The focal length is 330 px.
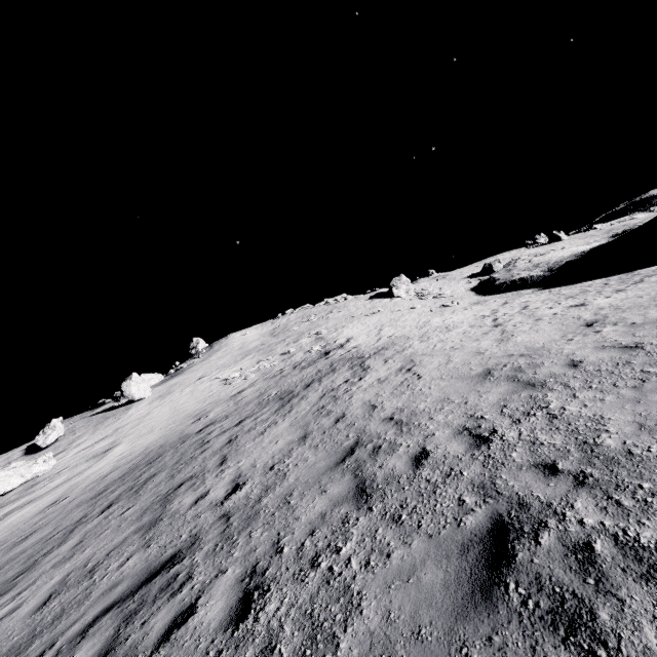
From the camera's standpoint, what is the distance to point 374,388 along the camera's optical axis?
11047mm

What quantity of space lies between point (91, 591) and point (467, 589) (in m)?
7.21

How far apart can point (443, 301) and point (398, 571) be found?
36170 mm

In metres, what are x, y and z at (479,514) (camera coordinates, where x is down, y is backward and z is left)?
(2.16, -3.81, -1.76)

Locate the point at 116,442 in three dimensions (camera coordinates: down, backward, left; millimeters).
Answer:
(7083, -20328, 13118)

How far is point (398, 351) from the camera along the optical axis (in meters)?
15.7

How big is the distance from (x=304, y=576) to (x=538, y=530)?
2771mm

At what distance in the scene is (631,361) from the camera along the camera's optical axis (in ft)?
19.8

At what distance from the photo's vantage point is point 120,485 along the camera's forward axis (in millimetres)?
12555

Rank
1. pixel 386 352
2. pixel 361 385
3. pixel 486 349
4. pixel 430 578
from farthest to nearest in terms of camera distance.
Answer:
pixel 386 352, pixel 361 385, pixel 486 349, pixel 430 578

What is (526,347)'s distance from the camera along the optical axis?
31.3 feet

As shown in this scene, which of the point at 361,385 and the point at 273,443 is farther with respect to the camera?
the point at 361,385

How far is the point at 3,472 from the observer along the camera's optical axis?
18234 mm

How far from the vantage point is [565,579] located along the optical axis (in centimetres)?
266

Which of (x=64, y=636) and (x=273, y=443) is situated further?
(x=273, y=443)

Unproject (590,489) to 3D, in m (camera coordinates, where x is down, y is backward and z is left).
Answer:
(1.69, -3.45, -2.75)

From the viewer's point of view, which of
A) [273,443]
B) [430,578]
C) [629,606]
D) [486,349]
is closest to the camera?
[629,606]

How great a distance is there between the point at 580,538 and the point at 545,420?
2581mm

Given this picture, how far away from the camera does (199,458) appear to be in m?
11.5

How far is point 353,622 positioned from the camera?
3.19 meters

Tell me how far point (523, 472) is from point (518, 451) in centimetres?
55

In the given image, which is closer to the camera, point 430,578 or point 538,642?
point 538,642

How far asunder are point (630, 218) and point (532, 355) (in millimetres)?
94898
